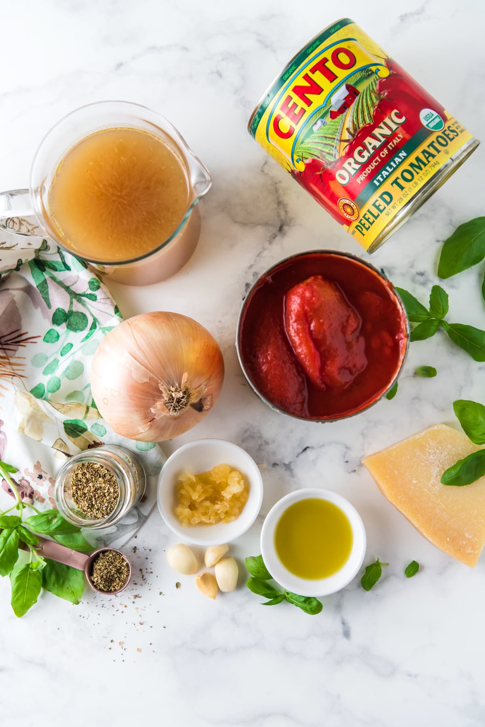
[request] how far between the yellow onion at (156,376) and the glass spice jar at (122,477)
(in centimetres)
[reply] 8.0 centimetres
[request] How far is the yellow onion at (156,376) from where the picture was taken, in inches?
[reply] 17.7 inches
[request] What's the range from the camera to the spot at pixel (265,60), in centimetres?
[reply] 50.9 centimetres
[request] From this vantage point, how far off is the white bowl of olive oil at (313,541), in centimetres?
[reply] 50.5 centimetres
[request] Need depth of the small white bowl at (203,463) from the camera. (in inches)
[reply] 20.2 inches
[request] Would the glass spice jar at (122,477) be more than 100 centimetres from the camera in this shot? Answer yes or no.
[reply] no
